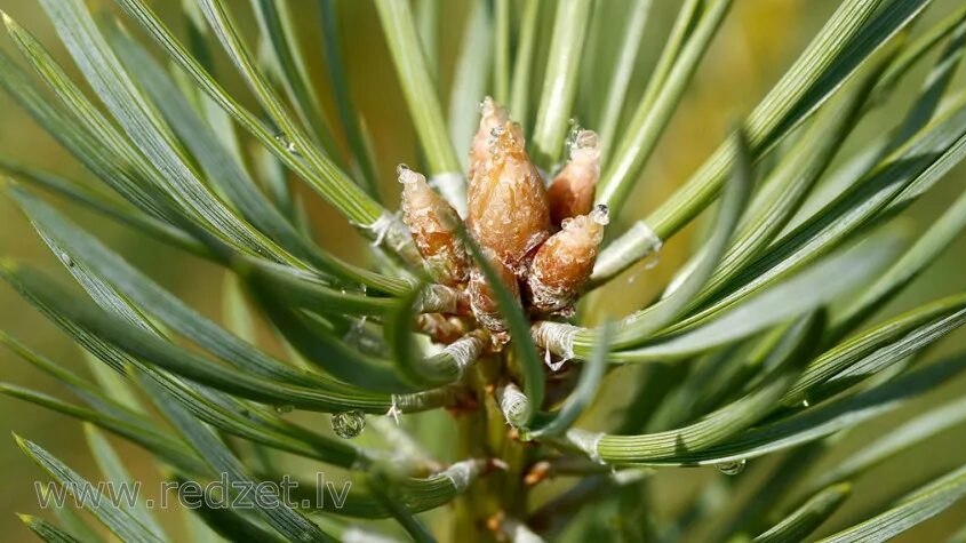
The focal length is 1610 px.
The real width of the young pine sprout at <508, 228> is roughly 16 mm.
